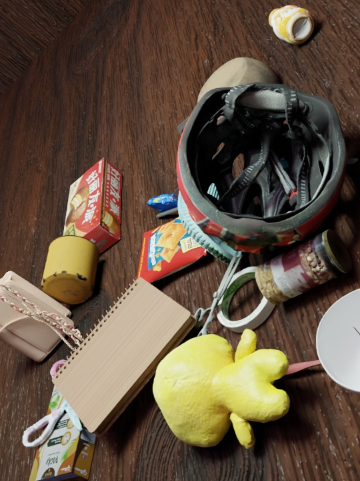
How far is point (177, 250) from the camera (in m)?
0.987
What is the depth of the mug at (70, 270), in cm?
116.7
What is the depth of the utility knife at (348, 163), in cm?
88.6
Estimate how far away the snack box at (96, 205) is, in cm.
129.0
